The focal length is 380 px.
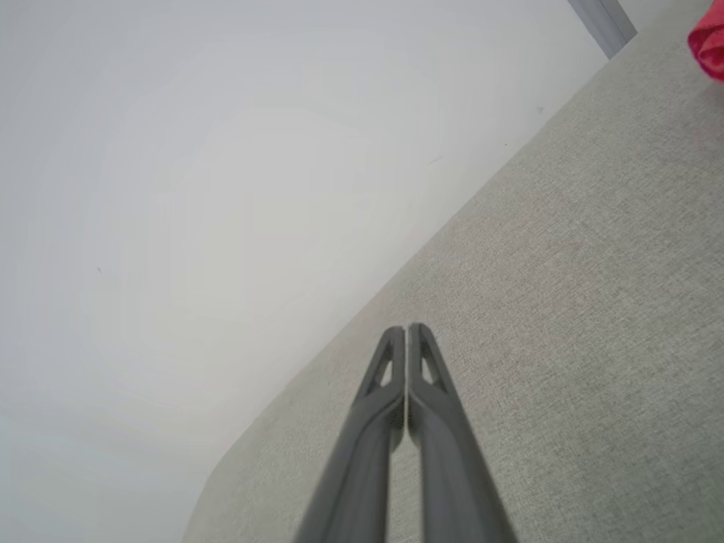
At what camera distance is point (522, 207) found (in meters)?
0.296

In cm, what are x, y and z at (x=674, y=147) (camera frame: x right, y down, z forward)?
(18.2, -7.3, 19.8)

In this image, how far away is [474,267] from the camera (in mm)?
304

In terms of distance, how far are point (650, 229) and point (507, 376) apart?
0.370 feet

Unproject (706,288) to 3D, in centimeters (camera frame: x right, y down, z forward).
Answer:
(15.1, 0.7, 14.7)

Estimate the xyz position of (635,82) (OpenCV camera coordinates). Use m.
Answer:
(0.213, -0.148, 0.267)

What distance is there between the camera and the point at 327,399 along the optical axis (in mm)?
405

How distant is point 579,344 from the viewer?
186 mm

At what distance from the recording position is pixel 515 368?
0.211m

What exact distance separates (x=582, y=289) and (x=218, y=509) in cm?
56.7

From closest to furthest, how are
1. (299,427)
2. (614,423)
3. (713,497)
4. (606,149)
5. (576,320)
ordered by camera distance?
(713,497) → (614,423) → (576,320) → (606,149) → (299,427)

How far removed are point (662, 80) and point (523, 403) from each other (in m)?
0.248

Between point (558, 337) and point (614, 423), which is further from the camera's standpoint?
point (558, 337)

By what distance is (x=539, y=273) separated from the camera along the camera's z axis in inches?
9.29

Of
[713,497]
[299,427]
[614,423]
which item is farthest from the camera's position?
[299,427]

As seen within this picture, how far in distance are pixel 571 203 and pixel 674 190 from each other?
0.068 metres

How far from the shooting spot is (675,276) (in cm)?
16.0

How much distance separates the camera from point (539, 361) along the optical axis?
0.657 ft

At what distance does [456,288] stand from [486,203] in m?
0.099

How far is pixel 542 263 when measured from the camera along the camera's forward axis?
23.9 cm

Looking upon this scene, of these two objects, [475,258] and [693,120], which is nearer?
[693,120]

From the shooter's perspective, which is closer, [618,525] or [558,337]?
[618,525]

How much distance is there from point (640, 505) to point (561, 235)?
0.518 ft
